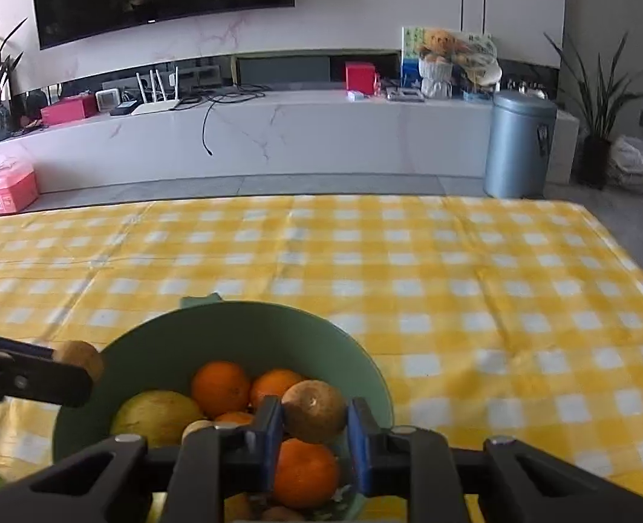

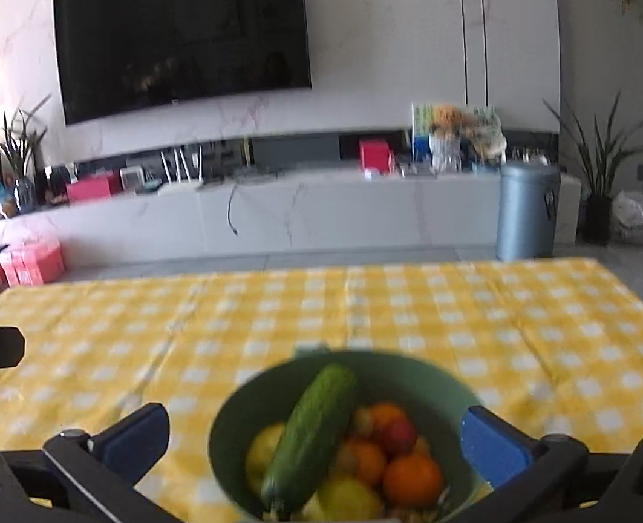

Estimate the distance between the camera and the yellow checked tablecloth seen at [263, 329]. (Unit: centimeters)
58.3 cm from the camera.
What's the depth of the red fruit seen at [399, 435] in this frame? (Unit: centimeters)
Maybe 32.2 cm.
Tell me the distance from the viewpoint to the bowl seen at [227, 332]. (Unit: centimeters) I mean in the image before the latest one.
It's roughly 31.7 cm from the lens.
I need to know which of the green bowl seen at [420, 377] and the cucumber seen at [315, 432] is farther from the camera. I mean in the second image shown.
The more distant is the green bowl.
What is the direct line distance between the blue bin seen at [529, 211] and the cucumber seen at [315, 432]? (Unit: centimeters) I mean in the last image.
~160.2 cm
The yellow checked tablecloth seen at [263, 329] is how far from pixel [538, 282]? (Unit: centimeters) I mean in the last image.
Close to 42.6 cm.
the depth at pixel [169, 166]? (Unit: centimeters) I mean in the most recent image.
Estimated at 208.0 cm.
